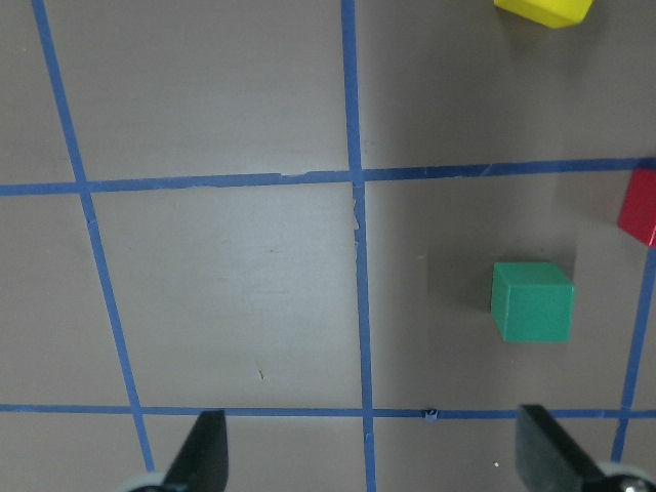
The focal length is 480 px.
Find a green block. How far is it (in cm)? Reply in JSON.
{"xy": [531, 292], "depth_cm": 35.9}
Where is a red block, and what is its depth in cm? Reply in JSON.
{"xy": [639, 209], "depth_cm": 35.5}
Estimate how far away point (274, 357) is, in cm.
45.9
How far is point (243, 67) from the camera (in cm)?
37.0
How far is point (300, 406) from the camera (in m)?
0.48
